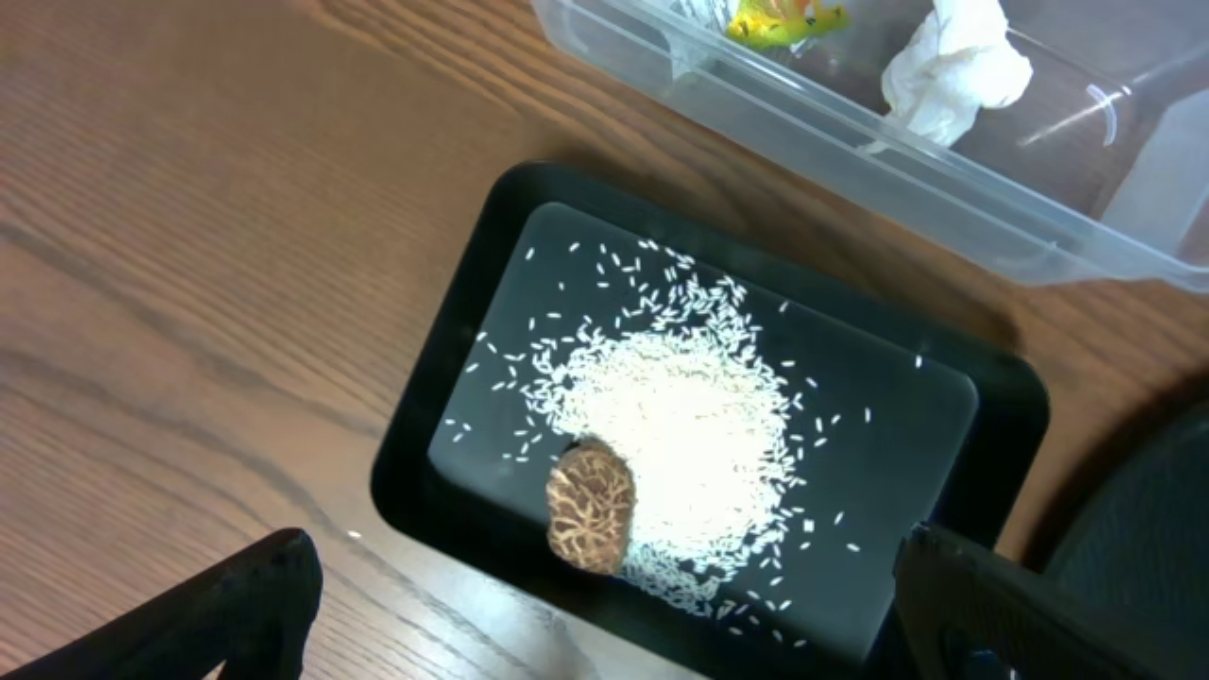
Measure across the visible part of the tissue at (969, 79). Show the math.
Real span ≈ 5.4 cm
Edge pixels: (911, 39), (1005, 105)
Span in pixels = √((1005 - 911)² + (105 - 39)²) = 115 px
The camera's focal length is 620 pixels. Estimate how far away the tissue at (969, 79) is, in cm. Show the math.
Depth = focal length × real span / span in pixels = 620 × 5.4 / 115 = 29.1 cm
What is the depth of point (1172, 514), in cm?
29.4
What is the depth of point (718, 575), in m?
0.311
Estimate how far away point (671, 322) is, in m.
0.315
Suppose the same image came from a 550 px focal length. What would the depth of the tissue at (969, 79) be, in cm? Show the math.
Depth = focal length × real span / span in pixels = 550 × 5.4 / 115 = 25.8 cm
